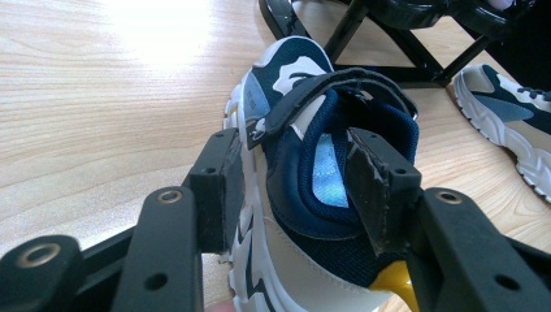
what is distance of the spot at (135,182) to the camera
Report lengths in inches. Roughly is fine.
approx. 7 in

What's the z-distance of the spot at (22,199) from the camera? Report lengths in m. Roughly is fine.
approx. 0.14 m

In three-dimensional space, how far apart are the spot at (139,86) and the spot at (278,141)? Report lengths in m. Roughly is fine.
approx. 0.14 m

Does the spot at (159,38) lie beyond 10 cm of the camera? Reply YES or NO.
YES

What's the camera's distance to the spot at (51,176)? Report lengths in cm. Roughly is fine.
approx. 15 cm

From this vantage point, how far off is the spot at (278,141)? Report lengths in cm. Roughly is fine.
approx. 12 cm

